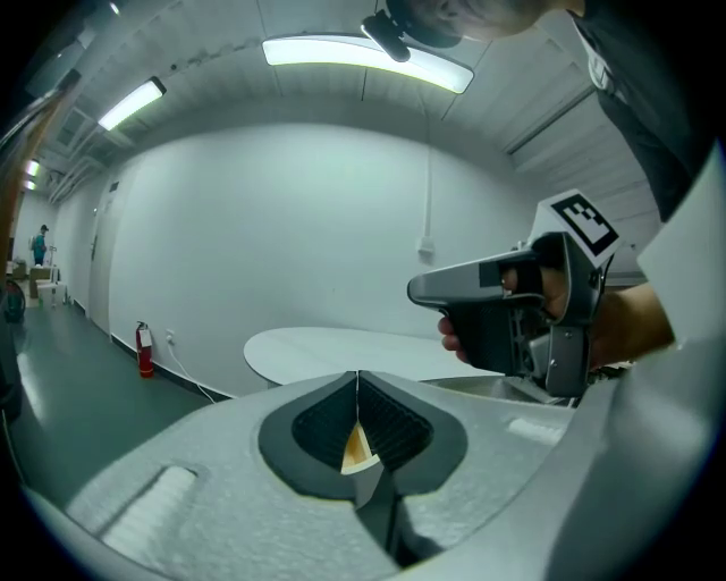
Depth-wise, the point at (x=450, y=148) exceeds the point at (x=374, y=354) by 16 inches.
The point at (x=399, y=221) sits 40 inches from the camera.
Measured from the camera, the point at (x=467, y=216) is 42 inches away.
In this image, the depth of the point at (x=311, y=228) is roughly 38 inches.
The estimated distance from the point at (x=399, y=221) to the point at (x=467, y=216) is 22 inches.
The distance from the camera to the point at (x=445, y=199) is 41 inches.
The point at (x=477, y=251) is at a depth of 43 inches.
